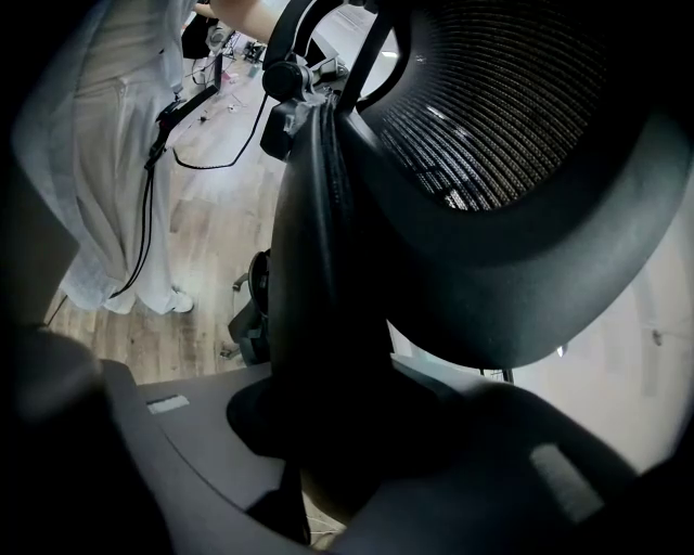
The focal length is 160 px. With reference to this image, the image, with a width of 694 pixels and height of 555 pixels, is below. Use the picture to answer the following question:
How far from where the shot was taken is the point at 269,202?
1.242m

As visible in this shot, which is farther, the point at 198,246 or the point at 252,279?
the point at 198,246

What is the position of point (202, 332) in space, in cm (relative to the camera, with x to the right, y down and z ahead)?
(-74.9, 29.2, 65.0)

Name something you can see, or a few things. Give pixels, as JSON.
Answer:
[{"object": "backrest", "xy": [466, 260]}]

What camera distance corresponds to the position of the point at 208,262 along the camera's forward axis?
2.582ft

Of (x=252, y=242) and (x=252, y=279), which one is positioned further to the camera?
(x=252, y=242)

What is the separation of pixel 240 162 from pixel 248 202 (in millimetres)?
519

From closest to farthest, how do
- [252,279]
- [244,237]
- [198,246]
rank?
[252,279] < [198,246] < [244,237]

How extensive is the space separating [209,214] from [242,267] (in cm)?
45.1

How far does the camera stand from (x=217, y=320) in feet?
2.374

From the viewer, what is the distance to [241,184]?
3.622 ft

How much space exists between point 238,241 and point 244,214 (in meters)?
0.247

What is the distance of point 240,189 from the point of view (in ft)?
3.572

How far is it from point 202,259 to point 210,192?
555mm

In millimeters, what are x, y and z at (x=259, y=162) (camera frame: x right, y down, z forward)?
(-886, -1136, 1327)

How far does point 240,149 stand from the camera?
3.956ft

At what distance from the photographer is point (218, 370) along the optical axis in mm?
630

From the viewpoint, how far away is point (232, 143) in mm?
1163
